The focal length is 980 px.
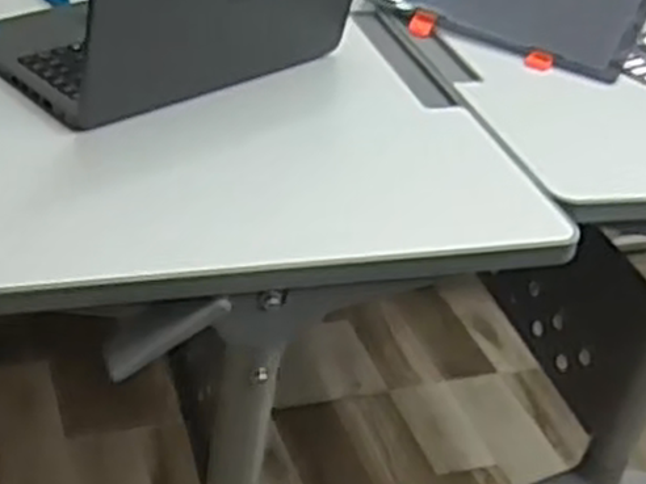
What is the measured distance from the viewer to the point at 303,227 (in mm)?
797

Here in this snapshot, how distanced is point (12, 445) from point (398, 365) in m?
0.596

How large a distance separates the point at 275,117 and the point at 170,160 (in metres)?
0.129

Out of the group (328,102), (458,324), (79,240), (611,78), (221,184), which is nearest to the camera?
(79,240)

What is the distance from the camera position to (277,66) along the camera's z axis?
96.6 centimetres

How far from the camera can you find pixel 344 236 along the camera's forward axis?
796 mm

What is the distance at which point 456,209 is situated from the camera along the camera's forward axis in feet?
2.744

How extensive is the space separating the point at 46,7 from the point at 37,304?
17.24 inches

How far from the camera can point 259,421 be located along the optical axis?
2.917 ft

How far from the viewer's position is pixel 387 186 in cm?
85.5

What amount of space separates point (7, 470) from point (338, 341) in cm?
53.3

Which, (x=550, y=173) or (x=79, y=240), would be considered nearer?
(x=79, y=240)

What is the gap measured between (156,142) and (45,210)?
5.58 inches

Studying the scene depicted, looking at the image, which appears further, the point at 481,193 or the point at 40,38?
the point at 40,38

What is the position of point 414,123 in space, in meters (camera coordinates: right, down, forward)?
(0.085, -0.111, 0.925)

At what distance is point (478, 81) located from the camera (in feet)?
3.399

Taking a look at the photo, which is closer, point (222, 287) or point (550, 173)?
point (222, 287)

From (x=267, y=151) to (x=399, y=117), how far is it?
0.142 metres

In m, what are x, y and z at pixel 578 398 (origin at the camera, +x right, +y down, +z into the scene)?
(0.327, 0.200, 1.315)

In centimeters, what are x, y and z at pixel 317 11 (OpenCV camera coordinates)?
(-0.6, -22.6, 95.3)

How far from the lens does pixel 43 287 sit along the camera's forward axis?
26.78 inches

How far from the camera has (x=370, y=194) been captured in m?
0.846

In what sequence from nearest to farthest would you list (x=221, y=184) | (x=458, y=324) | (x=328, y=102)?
(x=221, y=184) < (x=328, y=102) < (x=458, y=324)
